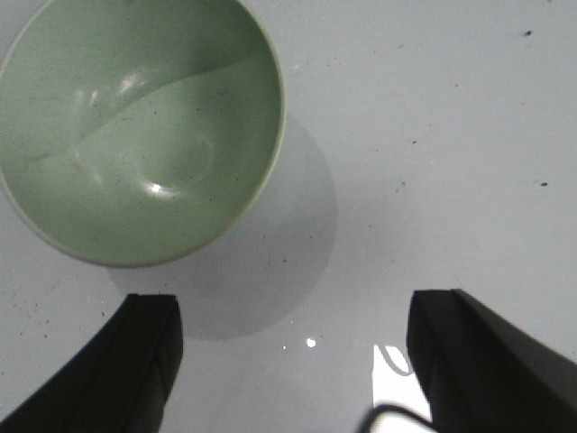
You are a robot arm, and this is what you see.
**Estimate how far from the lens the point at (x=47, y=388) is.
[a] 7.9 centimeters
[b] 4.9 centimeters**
a

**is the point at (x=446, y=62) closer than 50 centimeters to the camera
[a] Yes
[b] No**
a

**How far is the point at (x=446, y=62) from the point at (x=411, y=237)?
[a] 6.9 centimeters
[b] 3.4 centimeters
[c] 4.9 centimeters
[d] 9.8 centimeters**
d

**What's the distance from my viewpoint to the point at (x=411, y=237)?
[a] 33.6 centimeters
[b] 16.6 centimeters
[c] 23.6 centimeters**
c

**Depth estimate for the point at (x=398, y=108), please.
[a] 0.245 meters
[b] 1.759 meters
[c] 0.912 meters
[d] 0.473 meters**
a

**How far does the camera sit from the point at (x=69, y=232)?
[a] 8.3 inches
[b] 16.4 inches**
a

